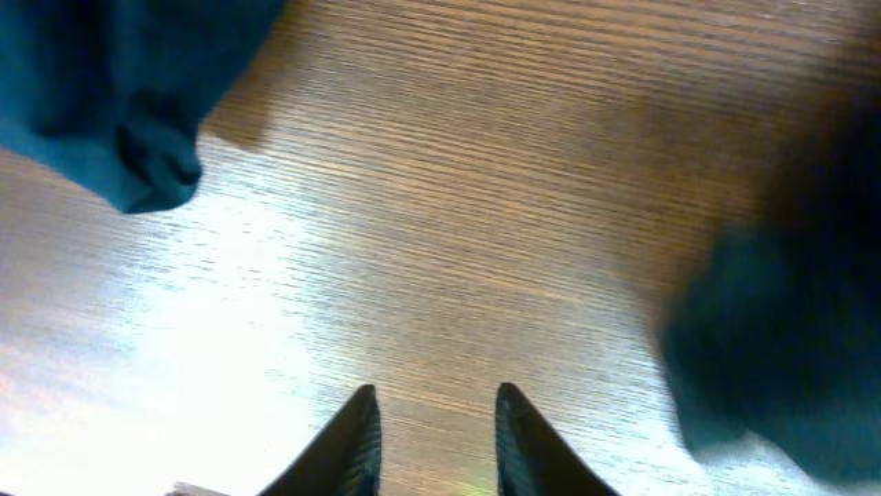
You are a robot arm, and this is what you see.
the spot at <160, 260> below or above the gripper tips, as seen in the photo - Above.
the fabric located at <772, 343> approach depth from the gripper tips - 1.9 inches.
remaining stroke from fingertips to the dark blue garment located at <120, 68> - 1.6 inches.
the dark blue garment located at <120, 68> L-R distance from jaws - Left 3.0 inches.
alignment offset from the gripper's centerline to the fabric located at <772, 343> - Right 4.4 inches, down 0.8 inches.
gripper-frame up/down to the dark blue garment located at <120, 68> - Up 2.5 inches.
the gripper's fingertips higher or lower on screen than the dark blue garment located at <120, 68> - Lower.
